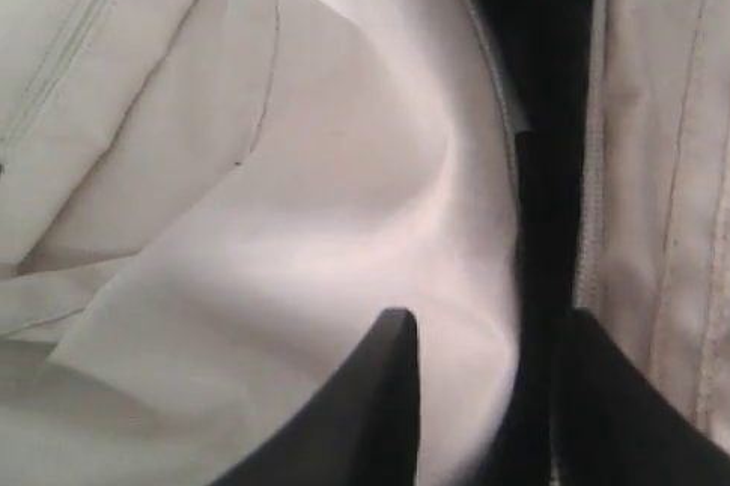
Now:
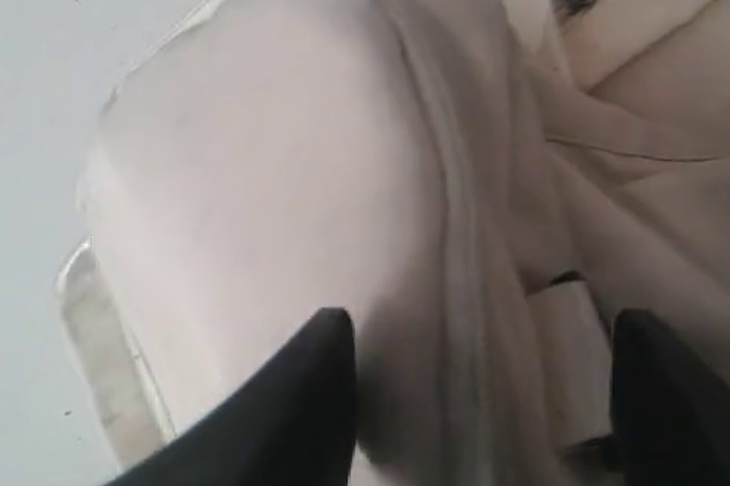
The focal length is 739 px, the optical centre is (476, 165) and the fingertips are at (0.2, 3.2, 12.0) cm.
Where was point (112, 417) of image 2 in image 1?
out of view
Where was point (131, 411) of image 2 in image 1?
out of view
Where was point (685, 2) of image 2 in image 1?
[95, 132]
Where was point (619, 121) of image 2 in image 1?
[29, 291]
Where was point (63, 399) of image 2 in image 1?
out of view
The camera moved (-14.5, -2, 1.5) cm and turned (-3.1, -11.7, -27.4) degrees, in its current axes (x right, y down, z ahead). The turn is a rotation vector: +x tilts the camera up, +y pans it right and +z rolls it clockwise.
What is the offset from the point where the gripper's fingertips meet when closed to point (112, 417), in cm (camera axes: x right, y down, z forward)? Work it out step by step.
In image 1: out of view, so can't triangulate
Depth by eye ≈ 30.4 cm
Right of the camera ≈ -14.8 cm
Down from the camera ≈ 10.2 cm
Offset = (right, down, depth) − fingertips = (-14.8, 10.2, 30.4) − (0.2, 3.2, 12.0) = (-15.0, 7.0, 18.4) cm
Would closing now pinch that exact spot? no
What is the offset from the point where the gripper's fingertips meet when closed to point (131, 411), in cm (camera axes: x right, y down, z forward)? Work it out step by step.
In image 1: out of view, so can't triangulate
Depth by eye ≈ 30.5 cm
Right of the camera ≈ -14.0 cm
Down from the camera ≈ 10.0 cm
Offset = (right, down, depth) − fingertips = (-14.0, 10.0, 30.5) − (0.2, 3.2, 12.0) = (-14.2, 6.8, 18.5) cm
Would closing now pinch that exact spot? no
